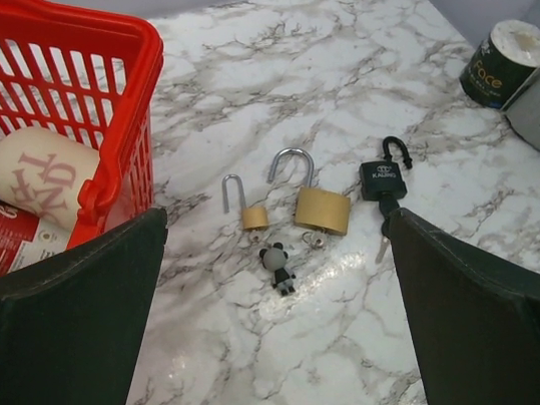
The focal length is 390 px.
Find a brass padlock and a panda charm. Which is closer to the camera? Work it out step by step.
Brass padlock: pixel (322, 210), depth ≈ 48.9 cm
Panda charm: pixel (273, 257), depth ≈ 44.3 cm
Depths: 44.3 < 48.9
Closer to the camera: panda charm
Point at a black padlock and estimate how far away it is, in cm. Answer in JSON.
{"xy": [382, 179], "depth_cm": 51.3}
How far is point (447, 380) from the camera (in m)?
0.10
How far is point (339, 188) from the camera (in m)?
0.53
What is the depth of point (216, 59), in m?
0.61
